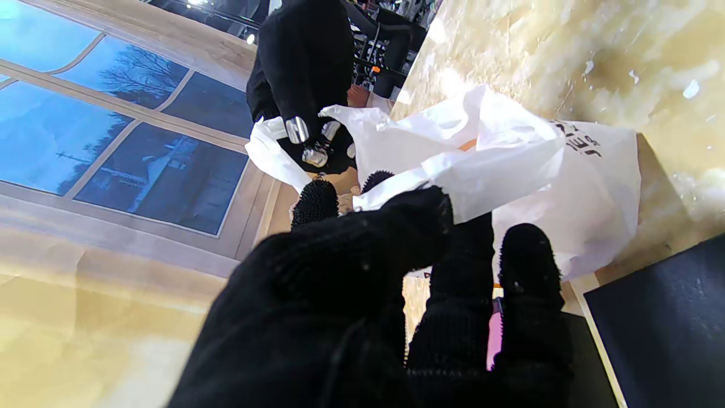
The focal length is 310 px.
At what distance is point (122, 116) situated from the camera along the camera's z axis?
66.0 centimetres

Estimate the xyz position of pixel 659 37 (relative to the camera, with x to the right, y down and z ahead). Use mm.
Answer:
(222, -127, 224)

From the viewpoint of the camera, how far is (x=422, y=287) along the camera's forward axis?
0.460 m

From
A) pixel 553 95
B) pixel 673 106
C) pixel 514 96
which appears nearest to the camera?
pixel 673 106

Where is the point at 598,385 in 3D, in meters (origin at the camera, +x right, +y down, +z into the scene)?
(0.149, 0.109, 0.190)

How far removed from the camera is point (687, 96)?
0.648 feet

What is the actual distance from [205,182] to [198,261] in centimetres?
18.7

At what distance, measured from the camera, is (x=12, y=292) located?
0.387 meters

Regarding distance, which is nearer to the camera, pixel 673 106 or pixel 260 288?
pixel 260 288

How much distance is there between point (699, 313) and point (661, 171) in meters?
0.100

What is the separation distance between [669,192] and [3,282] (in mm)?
692

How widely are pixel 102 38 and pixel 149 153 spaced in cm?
47.3

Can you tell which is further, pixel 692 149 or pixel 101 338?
pixel 101 338

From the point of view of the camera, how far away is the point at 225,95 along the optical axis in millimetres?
863

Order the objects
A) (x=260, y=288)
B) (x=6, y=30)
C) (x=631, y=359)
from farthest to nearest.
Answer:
(x=6, y=30) > (x=631, y=359) > (x=260, y=288)

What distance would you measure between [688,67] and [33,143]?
85.6 centimetres

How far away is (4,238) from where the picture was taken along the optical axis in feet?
1.374

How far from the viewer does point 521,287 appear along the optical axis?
112 mm

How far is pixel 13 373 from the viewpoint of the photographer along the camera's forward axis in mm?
346

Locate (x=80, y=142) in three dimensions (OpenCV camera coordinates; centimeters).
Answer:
(-52.5, -12.5, 57.4)

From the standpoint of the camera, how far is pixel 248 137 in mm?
778

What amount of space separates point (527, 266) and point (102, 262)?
1.836 ft

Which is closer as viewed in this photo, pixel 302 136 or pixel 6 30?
pixel 302 136
